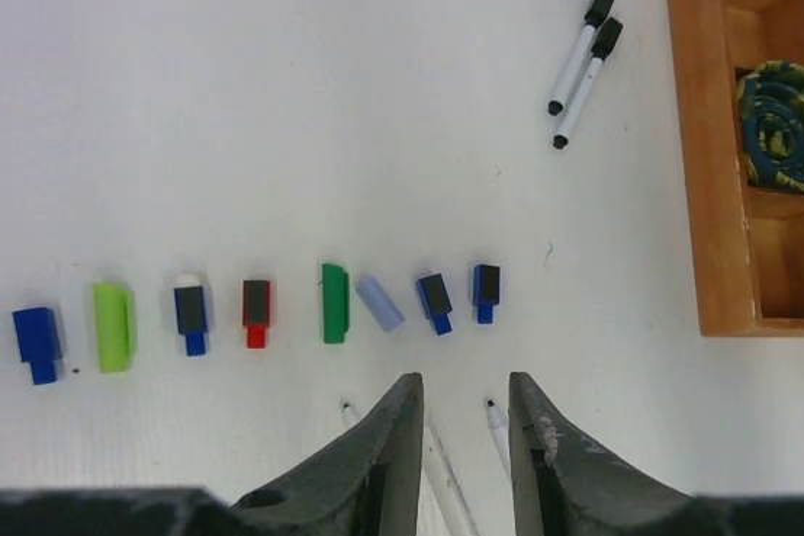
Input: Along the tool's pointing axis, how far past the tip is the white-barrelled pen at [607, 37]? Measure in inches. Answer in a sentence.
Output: Along the tool axis, the white-barrelled pen at [607, 37] sits beyond the tool tip by 12.0 inches.
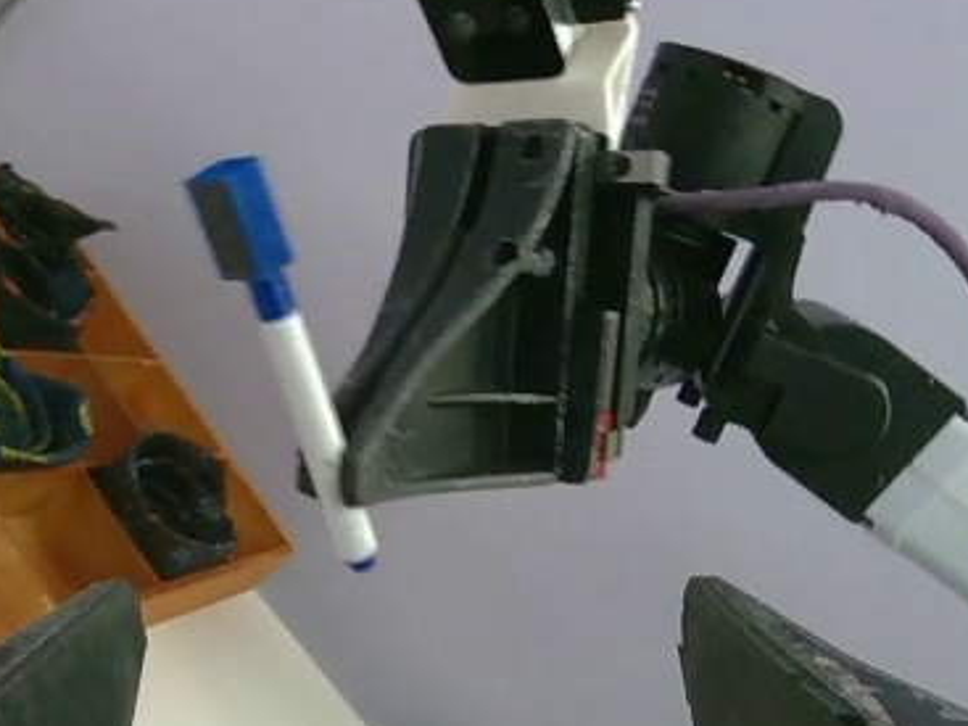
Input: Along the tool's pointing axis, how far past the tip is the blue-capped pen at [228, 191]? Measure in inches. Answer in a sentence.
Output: Along the tool axis, the blue-capped pen at [228, 191] sits beyond the tool tip by 3.7 inches.
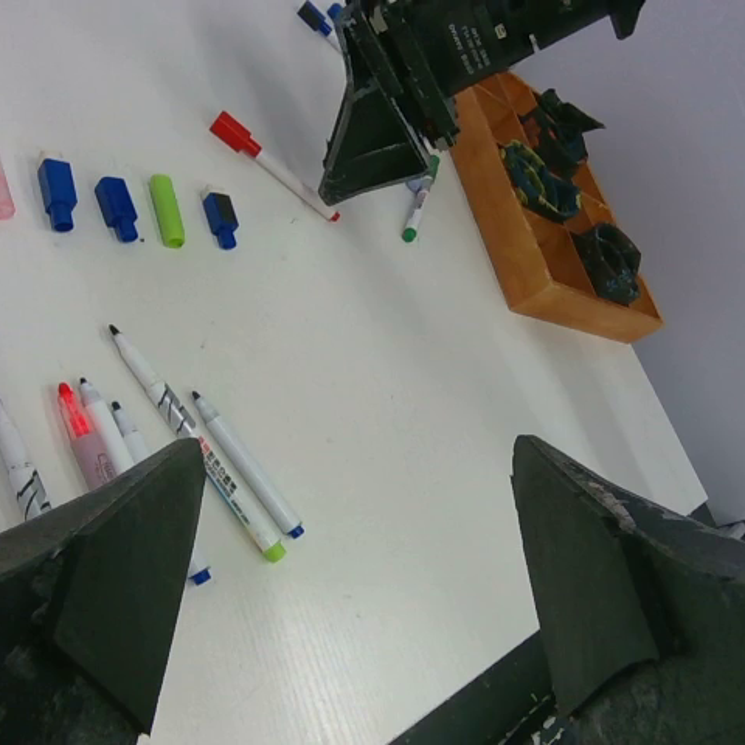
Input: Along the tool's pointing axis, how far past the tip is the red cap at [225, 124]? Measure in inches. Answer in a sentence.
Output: Along the tool axis, the red cap at [225, 124] sits beyond the tool tip by 11.5 inches.
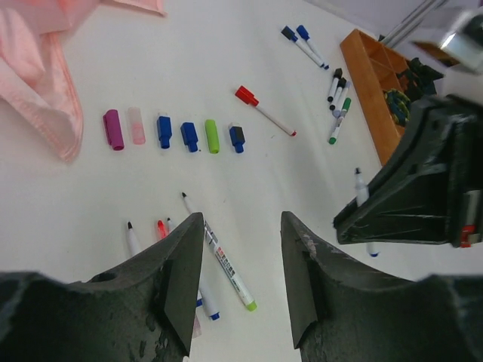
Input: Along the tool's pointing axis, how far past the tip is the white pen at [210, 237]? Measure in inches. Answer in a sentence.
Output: Along the tool axis, the white pen at [210, 237] sits beyond the tool tip by 2.5 inches.
